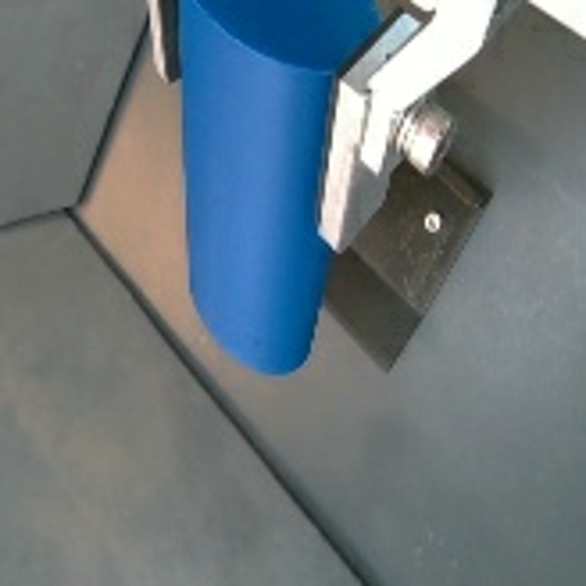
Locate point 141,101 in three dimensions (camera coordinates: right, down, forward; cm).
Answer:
(-13.3, -12.6, 47.1)

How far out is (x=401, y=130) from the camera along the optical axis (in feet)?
0.35

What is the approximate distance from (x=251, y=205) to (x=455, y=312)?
28.4 cm

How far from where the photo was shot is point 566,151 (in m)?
0.35

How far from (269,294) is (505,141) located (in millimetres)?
265

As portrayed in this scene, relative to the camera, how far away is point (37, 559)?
410 millimetres

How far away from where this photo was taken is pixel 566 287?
1.193ft

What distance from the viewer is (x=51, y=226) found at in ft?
1.66

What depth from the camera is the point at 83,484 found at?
43.1 centimetres

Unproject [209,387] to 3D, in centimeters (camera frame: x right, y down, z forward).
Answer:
(-7.2, 6.0, 47.7)

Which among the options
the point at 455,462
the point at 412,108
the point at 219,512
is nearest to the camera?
the point at 412,108

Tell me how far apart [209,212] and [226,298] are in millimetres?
23

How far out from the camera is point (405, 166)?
0.39 m

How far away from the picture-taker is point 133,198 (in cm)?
48.5

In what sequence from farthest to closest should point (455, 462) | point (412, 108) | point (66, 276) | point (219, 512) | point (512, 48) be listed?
point (66, 276)
point (219, 512)
point (455, 462)
point (512, 48)
point (412, 108)

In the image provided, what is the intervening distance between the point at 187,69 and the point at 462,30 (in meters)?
0.06

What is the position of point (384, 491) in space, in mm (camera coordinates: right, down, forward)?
(65, 108, 426)

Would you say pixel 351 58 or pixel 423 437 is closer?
pixel 351 58

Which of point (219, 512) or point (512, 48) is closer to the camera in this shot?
point (512, 48)

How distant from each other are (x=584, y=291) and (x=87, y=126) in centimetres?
39.5

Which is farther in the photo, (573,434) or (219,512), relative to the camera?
(219,512)

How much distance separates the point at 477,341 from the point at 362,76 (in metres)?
0.31

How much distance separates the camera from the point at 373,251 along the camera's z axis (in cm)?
40.1
